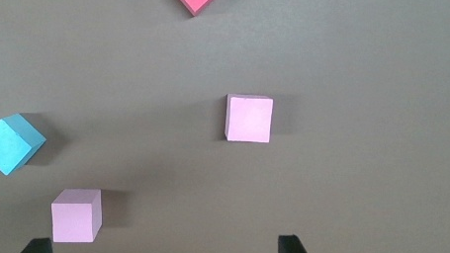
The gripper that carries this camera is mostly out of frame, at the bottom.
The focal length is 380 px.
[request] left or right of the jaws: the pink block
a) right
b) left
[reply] b
